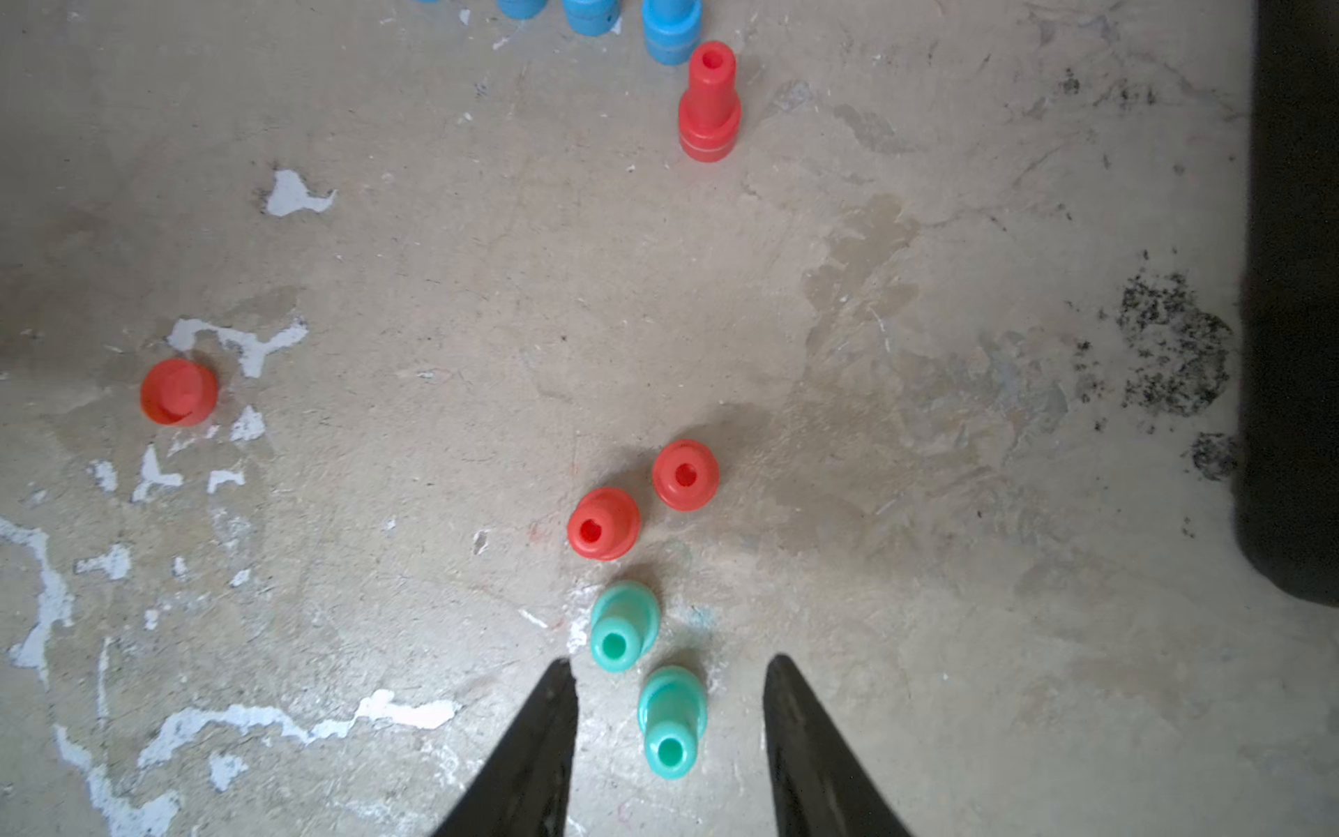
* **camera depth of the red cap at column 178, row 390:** 201mm
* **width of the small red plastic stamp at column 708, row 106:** 23mm
